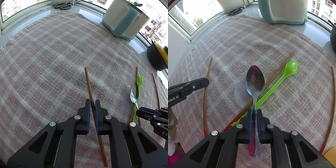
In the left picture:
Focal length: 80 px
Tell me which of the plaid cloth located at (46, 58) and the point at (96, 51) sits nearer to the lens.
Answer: the plaid cloth located at (46, 58)
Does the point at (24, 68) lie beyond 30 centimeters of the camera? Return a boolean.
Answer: false
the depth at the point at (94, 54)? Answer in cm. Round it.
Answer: ~18 centimeters
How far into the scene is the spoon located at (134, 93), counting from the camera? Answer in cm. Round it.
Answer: ~16 centimeters
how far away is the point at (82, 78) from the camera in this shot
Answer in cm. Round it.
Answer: ~15 centimeters
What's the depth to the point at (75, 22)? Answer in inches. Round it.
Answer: ~8 inches
